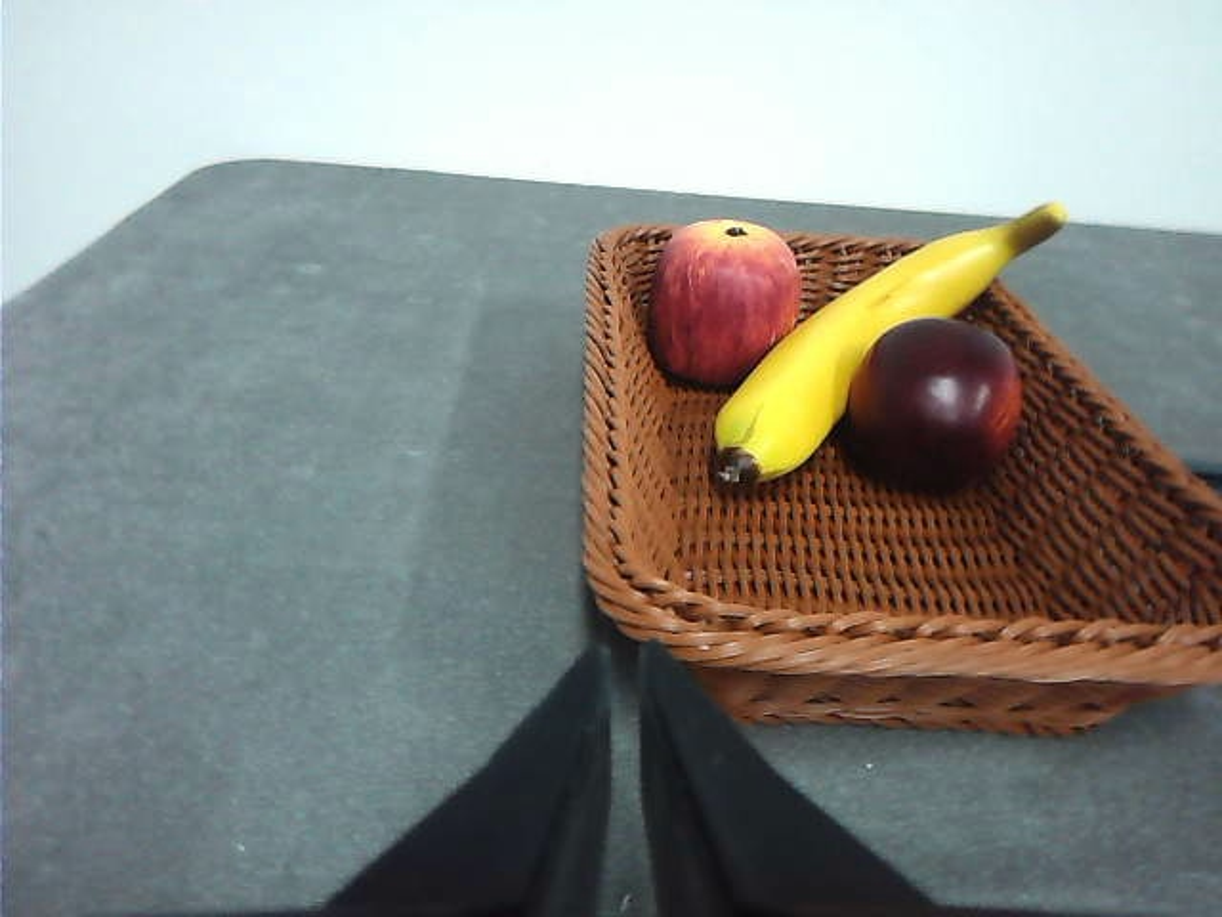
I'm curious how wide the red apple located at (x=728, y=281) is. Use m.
Around 0.066m, I'd say.

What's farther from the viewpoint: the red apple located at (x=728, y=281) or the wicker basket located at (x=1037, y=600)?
The red apple.

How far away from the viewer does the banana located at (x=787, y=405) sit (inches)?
Roughly 13.0in from the viewpoint.

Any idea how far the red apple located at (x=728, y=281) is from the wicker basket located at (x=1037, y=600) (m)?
Roughly 0.173m.

